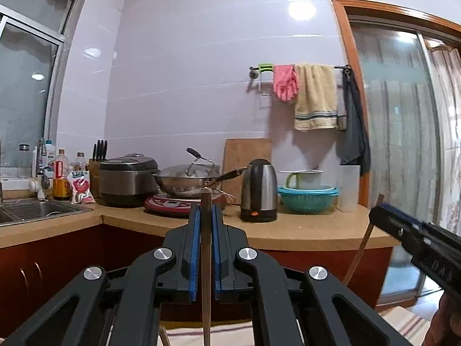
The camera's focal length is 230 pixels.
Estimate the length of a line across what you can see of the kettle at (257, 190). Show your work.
Physical size ≈ 13.2 cm
Edge pixels: (241, 190), (276, 190)
Size in pixels = 276 - 241 = 35 px
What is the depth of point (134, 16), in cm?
159.5
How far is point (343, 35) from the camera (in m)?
1.032
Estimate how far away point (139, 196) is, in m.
1.011
